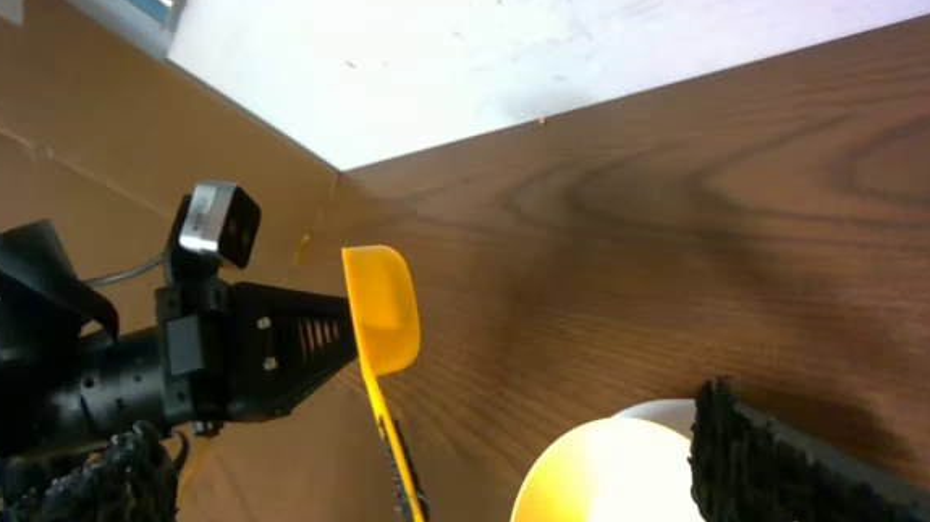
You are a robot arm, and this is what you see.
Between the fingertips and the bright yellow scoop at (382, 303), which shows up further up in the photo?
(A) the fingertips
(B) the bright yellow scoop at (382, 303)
(B) the bright yellow scoop at (382, 303)

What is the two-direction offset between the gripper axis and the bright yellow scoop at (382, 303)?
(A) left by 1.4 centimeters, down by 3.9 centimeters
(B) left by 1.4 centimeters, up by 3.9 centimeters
(A) left by 1.4 centimeters, down by 3.9 centimeters

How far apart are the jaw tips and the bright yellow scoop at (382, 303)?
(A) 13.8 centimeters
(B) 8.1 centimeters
(A) 13.8 centimeters

